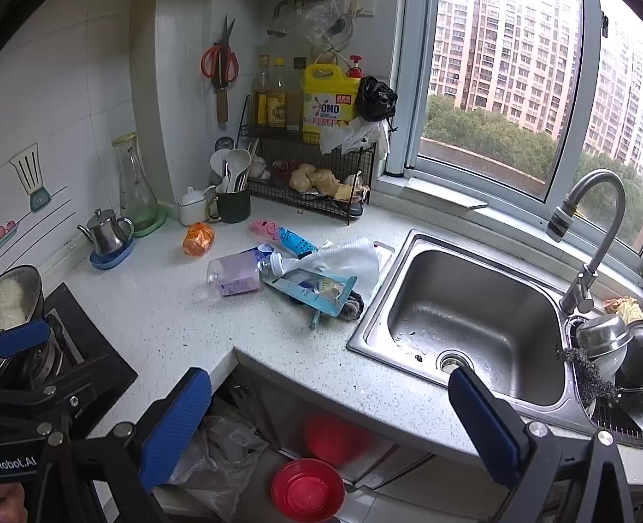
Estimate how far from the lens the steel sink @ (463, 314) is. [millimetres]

It's 654mm away.

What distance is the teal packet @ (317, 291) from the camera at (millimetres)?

The camera is 408mm from the teal packet @ (317, 291).

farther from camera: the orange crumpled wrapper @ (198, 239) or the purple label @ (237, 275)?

Looks like the orange crumpled wrapper.

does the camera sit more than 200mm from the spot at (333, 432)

yes

